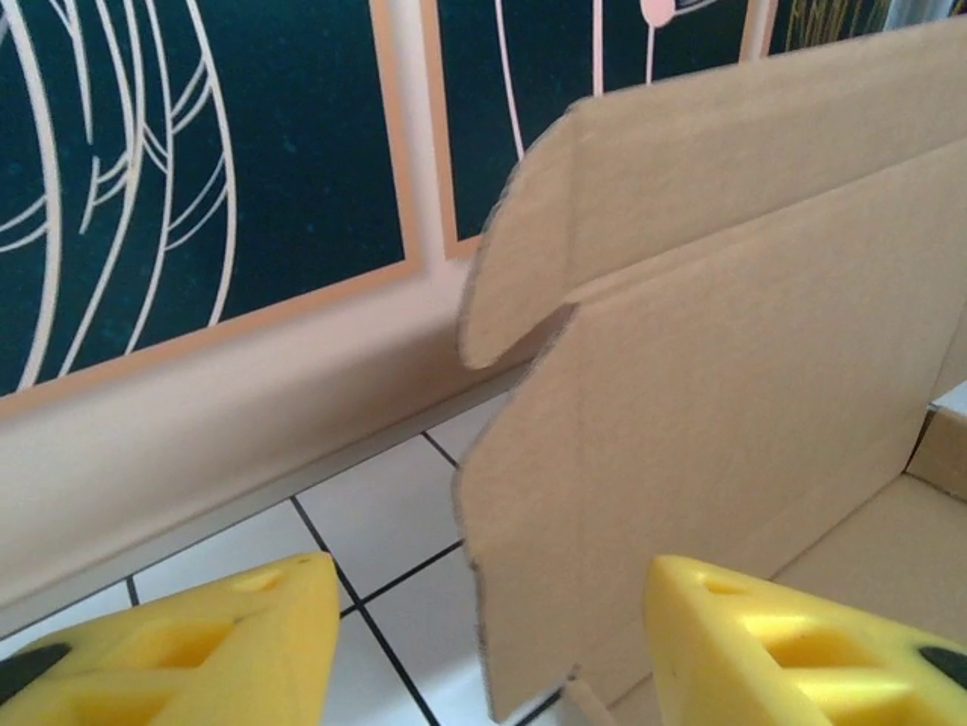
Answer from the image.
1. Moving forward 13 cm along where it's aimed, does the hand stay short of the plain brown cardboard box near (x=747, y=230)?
no
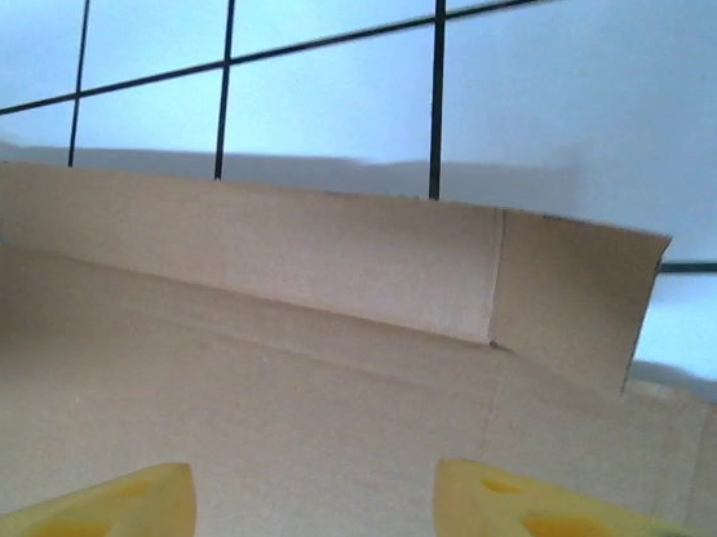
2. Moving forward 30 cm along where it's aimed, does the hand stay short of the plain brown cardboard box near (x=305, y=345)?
no
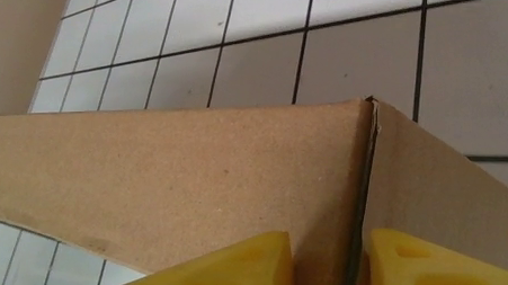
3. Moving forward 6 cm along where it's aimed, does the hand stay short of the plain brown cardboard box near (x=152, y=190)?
no
